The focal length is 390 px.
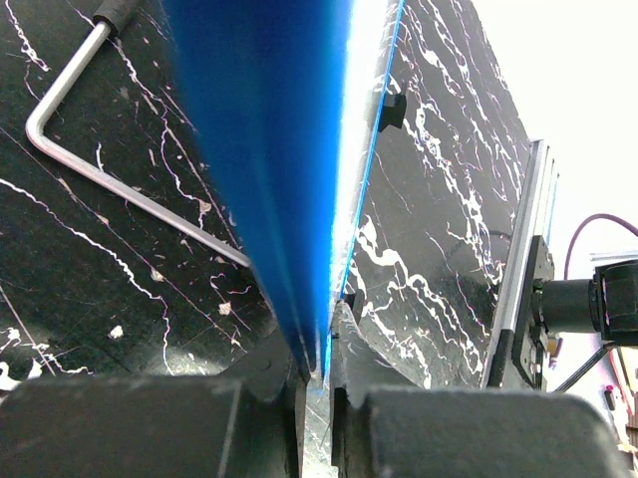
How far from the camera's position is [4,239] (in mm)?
131

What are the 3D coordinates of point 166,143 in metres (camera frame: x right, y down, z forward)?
(-0.070, -0.045, 0.176)

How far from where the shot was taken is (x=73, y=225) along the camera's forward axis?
0.480 feet

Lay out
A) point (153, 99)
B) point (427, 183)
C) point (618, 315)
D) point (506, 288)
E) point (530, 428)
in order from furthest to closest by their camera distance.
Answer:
point (506, 288) → point (618, 315) → point (427, 183) → point (153, 99) → point (530, 428)

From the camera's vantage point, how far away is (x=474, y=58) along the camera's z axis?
43.8cm

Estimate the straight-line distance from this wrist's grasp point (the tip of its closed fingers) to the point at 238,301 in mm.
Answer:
59

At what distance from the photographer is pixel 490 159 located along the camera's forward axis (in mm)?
442

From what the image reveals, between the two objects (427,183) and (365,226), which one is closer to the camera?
(365,226)

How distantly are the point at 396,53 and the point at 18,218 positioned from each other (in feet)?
0.96

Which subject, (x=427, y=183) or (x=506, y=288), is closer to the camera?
(x=427, y=183)

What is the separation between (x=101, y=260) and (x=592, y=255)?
2.724 feet

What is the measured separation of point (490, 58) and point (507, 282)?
277 mm

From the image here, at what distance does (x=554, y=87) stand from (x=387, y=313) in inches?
20.47

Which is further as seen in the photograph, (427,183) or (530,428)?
(427,183)

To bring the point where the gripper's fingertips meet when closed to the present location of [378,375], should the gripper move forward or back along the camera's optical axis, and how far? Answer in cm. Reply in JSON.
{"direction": "back", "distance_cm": 7.5}

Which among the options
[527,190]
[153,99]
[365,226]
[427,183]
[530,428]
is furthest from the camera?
[527,190]

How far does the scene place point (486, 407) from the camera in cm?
3.2

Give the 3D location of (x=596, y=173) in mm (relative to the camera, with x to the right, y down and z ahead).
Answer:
(472, -118, 656)

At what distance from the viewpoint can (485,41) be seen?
47.1 centimetres

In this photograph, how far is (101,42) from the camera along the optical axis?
0.16m

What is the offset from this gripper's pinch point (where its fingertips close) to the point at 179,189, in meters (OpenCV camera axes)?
(-0.062, -0.044, 0.029)

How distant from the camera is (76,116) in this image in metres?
0.15

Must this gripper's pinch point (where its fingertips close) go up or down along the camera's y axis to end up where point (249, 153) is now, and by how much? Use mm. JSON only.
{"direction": "up", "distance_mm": 28}

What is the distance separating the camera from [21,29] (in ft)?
0.46

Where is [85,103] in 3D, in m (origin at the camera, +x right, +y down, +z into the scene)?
(-0.094, -0.056, 0.154)

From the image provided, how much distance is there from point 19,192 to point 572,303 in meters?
0.49

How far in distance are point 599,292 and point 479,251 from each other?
0.472 feet
